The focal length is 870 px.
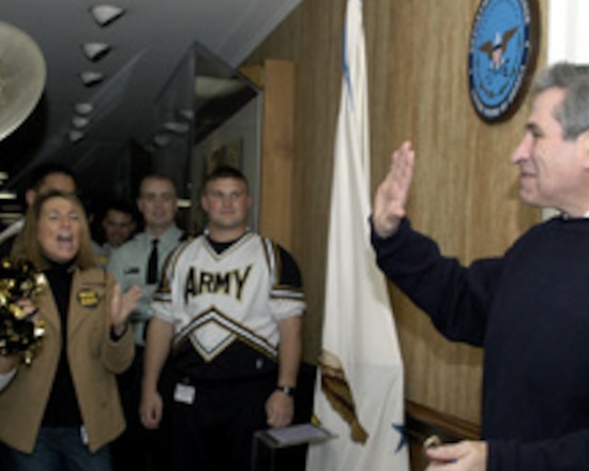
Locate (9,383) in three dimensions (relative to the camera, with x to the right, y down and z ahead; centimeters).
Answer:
(-91, 48, 271)

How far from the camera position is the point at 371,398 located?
2.88 metres

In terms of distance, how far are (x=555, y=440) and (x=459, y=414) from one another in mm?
1169

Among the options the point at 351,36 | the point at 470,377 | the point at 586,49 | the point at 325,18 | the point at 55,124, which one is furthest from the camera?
the point at 55,124

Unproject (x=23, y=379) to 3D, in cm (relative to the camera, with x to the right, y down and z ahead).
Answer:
(-87, 46, 271)

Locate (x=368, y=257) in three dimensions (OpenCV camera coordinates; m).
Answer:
(0.25, 0.08, 2.97)

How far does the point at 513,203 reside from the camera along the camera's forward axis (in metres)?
2.48

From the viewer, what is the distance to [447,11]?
2.91m

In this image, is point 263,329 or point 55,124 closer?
point 263,329

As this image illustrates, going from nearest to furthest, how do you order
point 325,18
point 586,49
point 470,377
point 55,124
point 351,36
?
point 586,49 < point 470,377 < point 351,36 < point 325,18 < point 55,124

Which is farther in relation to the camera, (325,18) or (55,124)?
(55,124)

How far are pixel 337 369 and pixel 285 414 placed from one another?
1.19ft

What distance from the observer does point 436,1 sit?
9.81 ft

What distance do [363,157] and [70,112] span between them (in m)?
5.51

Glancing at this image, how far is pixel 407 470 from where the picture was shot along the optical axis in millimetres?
2812

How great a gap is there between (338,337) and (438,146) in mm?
744

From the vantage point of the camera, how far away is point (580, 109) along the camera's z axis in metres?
1.70

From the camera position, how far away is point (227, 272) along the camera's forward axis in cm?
340

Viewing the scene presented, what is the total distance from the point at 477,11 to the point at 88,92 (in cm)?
501

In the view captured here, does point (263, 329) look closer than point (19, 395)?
No

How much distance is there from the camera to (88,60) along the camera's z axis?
19.9 ft

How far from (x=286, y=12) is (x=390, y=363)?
8.16ft

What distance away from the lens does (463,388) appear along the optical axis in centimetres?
269
